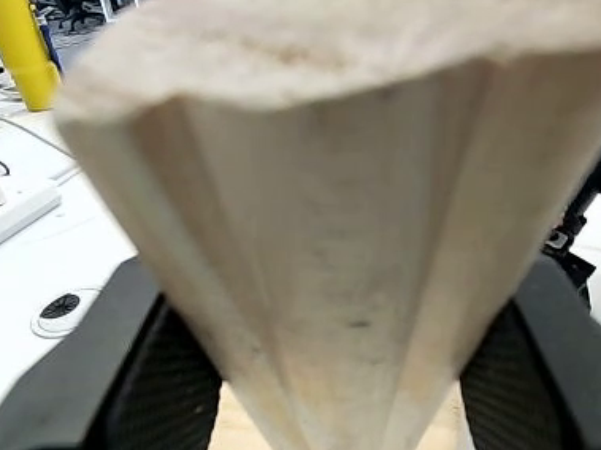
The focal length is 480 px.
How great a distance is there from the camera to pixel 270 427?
0.10 metres

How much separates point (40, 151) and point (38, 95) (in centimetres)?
21.7

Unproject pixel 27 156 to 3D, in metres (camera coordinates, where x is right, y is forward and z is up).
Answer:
(-0.382, 0.704, 0.098)

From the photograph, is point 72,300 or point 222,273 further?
point 72,300

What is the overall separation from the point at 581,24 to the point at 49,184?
0.60 metres

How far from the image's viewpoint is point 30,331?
384 mm

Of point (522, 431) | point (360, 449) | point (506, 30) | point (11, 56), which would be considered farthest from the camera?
point (11, 56)

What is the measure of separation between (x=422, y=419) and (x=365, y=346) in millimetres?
37

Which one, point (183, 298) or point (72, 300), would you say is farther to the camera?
point (72, 300)

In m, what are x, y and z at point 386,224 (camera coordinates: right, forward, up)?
(0.009, 0.049, 0.000)

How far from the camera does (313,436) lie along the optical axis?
0.10m

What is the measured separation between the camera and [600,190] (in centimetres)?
28.2

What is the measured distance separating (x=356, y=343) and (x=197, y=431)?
32 mm

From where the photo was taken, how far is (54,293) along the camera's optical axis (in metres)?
0.42

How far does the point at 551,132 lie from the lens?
1.65 inches

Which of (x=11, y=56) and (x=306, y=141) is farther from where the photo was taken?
(x=11, y=56)

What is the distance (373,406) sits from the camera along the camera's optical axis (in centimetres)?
8.3

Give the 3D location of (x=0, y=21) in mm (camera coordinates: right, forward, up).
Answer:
(-481, 804, 330)

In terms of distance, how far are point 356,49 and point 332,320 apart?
3.5 cm

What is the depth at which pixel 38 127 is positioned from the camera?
81.8 centimetres

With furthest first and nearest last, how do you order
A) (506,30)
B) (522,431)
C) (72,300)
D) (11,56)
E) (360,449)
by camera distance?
(11,56), (72,300), (360,449), (522,431), (506,30)

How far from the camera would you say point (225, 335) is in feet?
0.23

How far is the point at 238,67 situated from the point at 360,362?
46 mm
